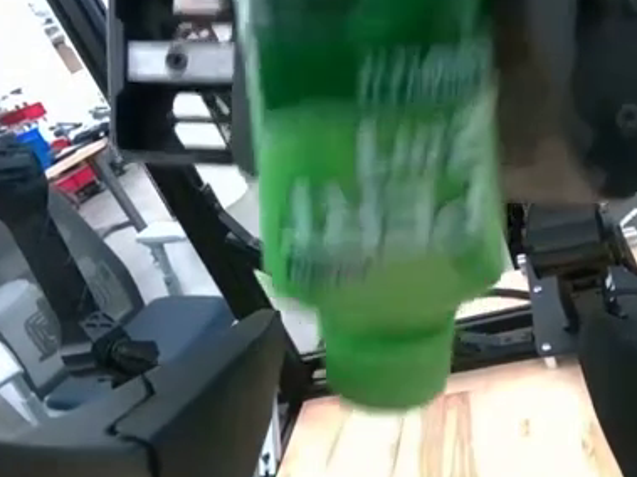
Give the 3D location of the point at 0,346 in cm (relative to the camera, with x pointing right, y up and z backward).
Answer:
(-87.4, -30.1, -160.1)

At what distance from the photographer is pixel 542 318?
0.58 meters

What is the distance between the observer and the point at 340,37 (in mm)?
62

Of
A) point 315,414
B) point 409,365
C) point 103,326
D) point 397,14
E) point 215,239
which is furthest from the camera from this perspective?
point 103,326

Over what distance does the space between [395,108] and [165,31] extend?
0.389 ft

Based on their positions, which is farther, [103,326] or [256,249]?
[103,326]

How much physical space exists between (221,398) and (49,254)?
69.4cm

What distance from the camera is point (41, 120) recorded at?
170.90 inches

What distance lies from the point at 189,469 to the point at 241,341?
2.4 centimetres

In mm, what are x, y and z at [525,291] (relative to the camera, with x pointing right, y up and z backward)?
(261, -67, -659)

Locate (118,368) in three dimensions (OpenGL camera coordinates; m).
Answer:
(-0.266, -0.176, -0.763)

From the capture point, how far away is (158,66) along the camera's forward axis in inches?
6.14

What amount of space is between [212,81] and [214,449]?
10.5 cm

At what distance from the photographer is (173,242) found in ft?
6.72

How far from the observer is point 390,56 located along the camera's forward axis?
0.203 feet

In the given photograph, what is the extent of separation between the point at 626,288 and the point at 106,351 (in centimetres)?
64.3

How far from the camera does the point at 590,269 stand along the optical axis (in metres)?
0.52

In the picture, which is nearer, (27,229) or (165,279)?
(27,229)

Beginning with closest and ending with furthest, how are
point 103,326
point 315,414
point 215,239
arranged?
point 215,239, point 315,414, point 103,326

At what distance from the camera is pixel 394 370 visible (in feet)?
0.27

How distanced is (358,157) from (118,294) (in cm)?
213.0

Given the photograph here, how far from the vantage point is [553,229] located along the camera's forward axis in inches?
19.63
